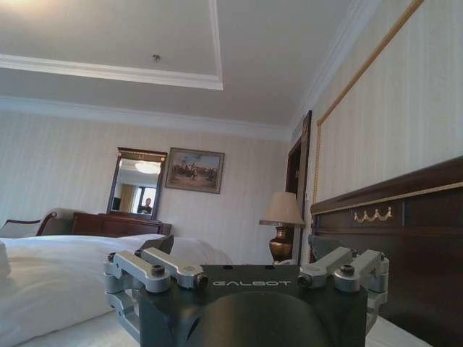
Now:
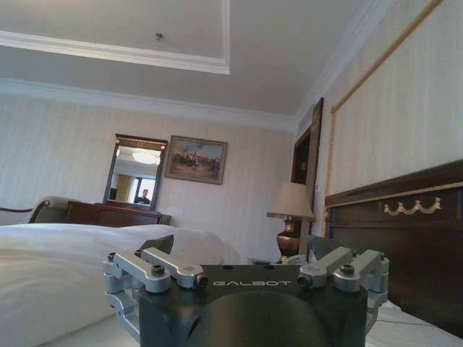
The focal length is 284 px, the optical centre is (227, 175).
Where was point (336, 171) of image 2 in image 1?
[321, 181]
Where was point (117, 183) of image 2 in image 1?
[121, 193]
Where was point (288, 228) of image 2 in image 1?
[279, 234]
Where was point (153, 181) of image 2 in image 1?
[154, 191]
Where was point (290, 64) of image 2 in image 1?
[279, 80]
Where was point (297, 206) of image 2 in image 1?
[288, 213]
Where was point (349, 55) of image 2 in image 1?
[331, 72]
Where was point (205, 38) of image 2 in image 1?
[199, 58]
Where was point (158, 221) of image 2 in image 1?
[158, 230]
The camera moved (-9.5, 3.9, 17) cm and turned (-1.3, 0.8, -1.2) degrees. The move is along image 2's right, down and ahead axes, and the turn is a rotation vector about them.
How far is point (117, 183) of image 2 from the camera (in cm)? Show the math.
Same point in image 1: (121, 193)
Lens distortion: small
Corrected for the turn = (121, 193) rotated by (1.3, -0.8, 1.2) degrees = (116, 184)
Parallax in x = 116 - 117 = -1 px, too small to triangulate
Depth: about 385.3 cm
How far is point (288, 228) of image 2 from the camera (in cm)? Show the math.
Same point in image 1: (279, 234)
Lens distortion: small
Corrected for the turn = (279, 234) rotated by (1.3, -0.8, 1.2) degrees = (274, 228)
Parallax in x = 274 - 288 = -14 px
Pixels from centre = 274 - 227 = 47 px
Depth = (focal length * move right - pixels from centre * move ahead) / parallax = (284 * (-9.5) - 47 * 17) / (-14) = (-2698 - 799) / (-14) = -3497 / (-14) = 249.8 cm
